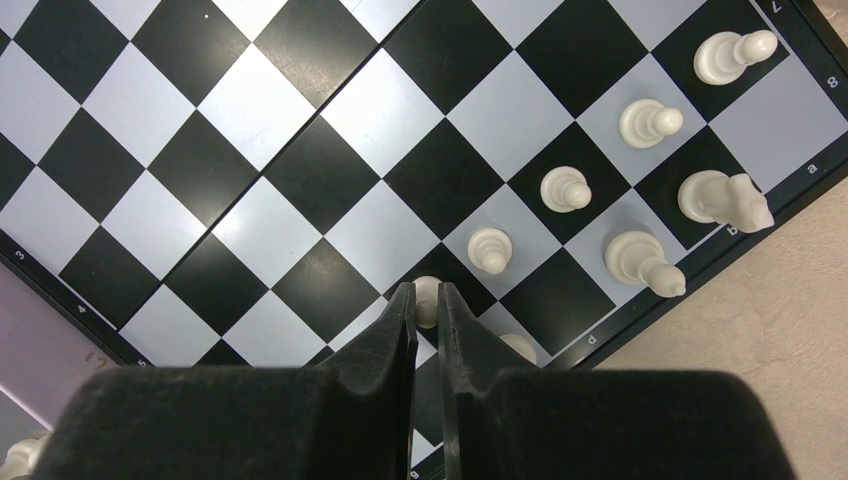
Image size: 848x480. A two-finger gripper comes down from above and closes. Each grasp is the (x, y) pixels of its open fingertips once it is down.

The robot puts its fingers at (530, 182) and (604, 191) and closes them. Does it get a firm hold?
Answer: Yes

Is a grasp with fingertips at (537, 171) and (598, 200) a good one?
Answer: Yes

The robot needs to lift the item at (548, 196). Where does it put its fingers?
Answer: [[536, 234], [585, 140]]

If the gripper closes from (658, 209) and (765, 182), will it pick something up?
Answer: Yes

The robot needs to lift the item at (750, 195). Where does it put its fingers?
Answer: [[665, 208], [758, 186]]

